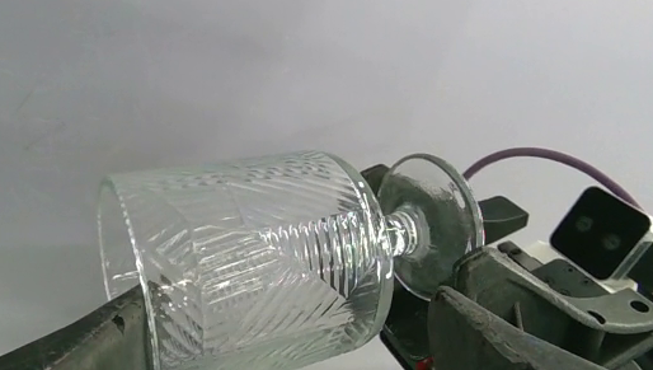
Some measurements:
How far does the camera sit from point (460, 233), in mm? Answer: 183 mm
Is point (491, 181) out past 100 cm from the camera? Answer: no
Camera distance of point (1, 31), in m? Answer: 0.569 m
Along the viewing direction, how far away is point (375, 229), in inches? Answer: 6.1 in
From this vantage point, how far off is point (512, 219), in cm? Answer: 29.0 cm
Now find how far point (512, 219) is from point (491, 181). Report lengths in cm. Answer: 38.2 cm
